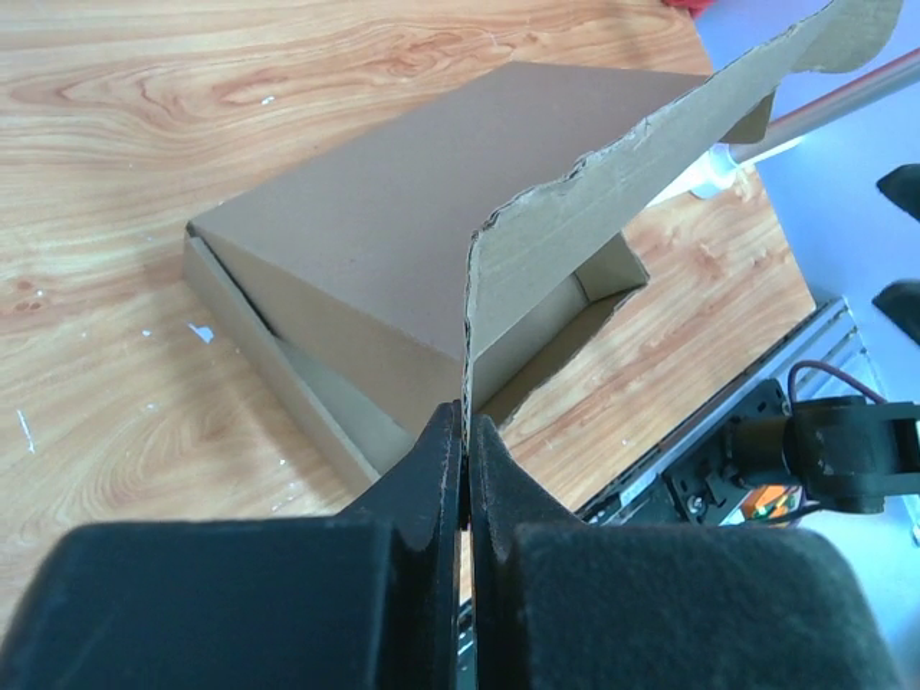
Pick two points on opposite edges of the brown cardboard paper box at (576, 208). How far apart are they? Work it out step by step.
Actual span ≈ 20.7 cm
Opposite edges: (506, 65), (621, 301)
Span in pixels = √((621 − 506)² + (301 − 65)²) = 263 px
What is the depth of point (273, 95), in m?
0.36
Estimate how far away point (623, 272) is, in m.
0.45
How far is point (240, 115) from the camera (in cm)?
35.1
